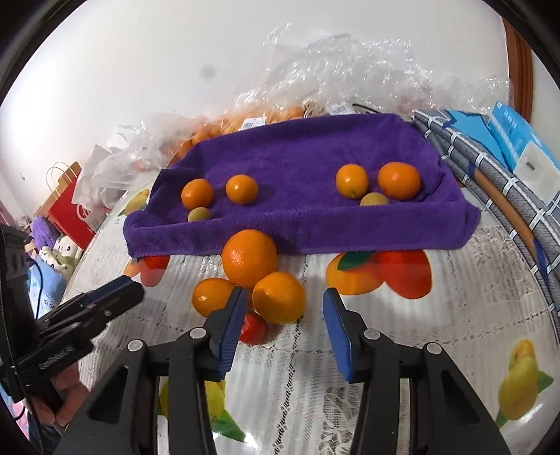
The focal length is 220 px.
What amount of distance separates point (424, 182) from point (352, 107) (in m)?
0.197

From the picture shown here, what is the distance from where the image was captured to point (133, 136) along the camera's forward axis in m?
0.269

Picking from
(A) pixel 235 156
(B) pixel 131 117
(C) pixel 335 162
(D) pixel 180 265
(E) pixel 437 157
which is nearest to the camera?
(E) pixel 437 157

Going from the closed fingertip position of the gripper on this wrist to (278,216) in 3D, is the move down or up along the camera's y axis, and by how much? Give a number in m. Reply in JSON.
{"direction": "up", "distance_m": 0.052}

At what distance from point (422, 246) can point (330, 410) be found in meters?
0.135

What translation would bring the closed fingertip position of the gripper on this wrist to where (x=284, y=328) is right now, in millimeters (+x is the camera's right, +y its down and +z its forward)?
(-1, 26, 10)

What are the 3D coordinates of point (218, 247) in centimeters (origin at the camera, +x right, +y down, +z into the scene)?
(-5.8, 0.8, 18.5)

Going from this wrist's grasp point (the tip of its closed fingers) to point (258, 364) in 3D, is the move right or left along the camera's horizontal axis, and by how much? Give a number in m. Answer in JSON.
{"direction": "left", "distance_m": 0.018}

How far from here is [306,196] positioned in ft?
0.704

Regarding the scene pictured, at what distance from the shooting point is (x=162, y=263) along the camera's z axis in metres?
0.209

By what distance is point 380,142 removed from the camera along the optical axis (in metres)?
0.244

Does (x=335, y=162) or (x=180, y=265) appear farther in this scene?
(x=335, y=162)

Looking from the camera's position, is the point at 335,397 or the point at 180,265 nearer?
the point at 335,397

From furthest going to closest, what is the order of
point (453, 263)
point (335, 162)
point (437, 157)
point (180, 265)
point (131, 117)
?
point (131, 117) → point (335, 162) → point (180, 265) → point (437, 157) → point (453, 263)

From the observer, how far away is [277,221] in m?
0.159

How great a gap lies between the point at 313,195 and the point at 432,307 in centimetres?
15.1

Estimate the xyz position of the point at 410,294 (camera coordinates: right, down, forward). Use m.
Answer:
(0.090, 0.040, 0.131)

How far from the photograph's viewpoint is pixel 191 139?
0.380 m

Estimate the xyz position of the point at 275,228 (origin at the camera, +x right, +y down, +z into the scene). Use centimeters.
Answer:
(-0.6, -0.7, 16.1)

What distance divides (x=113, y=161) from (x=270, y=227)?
12.88 inches

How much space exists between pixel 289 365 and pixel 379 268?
0.309ft

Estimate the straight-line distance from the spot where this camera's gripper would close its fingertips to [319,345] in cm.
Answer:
3.9

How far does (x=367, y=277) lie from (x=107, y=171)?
39.4 cm

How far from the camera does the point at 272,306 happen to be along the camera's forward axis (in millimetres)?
126

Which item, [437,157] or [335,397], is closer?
[335,397]

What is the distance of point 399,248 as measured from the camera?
0.150 m

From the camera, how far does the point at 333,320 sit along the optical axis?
0.087 metres
